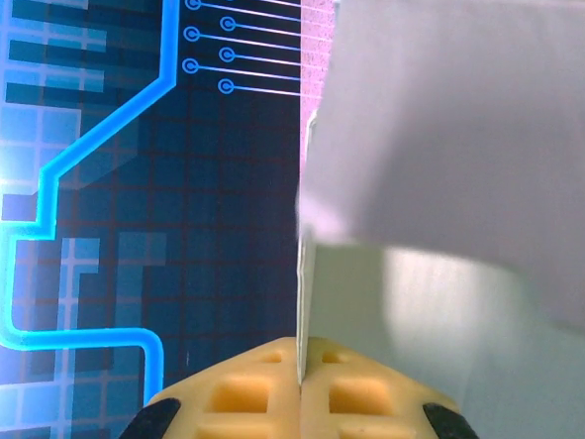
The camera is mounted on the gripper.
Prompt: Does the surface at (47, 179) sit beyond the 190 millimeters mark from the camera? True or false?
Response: True

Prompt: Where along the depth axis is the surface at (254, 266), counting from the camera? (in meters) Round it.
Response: Approx. 0.42 meters

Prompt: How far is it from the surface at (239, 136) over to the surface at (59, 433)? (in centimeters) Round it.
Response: Approx. 34 centimeters

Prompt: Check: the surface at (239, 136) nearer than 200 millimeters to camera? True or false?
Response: False

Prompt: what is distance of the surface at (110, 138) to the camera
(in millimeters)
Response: Approx. 392 millimeters

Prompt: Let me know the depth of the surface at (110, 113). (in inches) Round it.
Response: Approx. 16 inches

